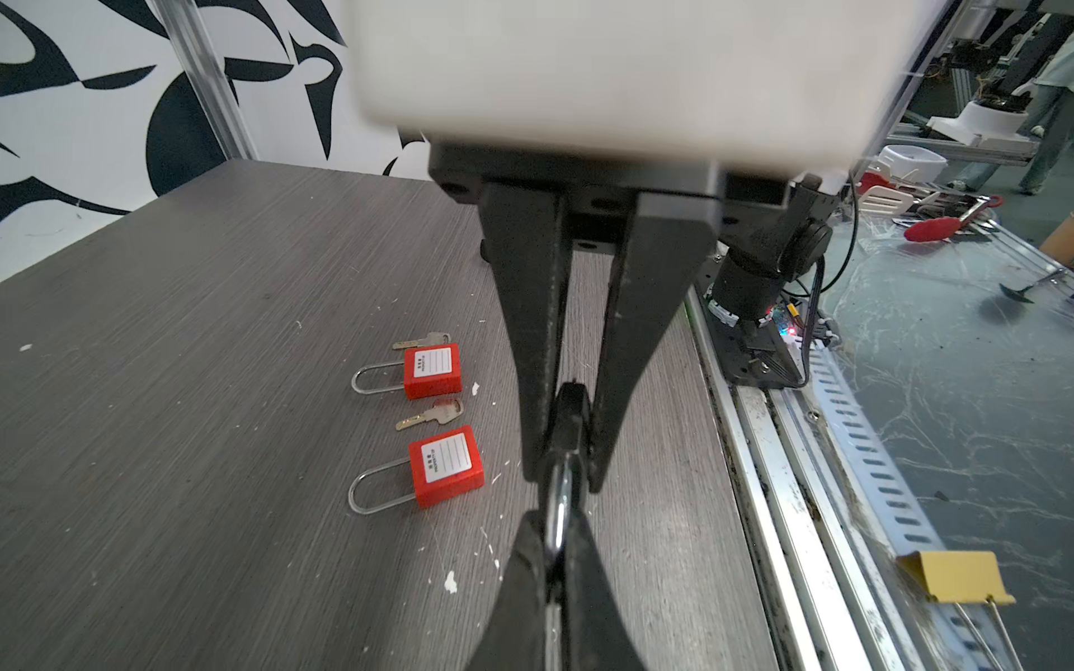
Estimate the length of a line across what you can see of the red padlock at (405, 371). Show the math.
True size ≈ 3.5 cm
Edges: (403, 355), (409, 398)
Apparent size = √((409 − 403)² + (398 − 355)²) = 43 px
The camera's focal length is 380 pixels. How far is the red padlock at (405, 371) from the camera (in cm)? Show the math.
Distance from the camera = focal length × true size ÷ apparent size = 380 × 3.5 ÷ 43 = 30.9 cm
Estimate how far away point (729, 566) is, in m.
0.247
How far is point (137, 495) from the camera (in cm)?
24.8
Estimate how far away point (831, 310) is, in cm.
43.9
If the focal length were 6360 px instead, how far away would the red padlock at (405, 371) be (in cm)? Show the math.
Distance from the camera = focal length × true size ÷ apparent size = 6360 × 3.5 ÷ 43 = 517.7 cm
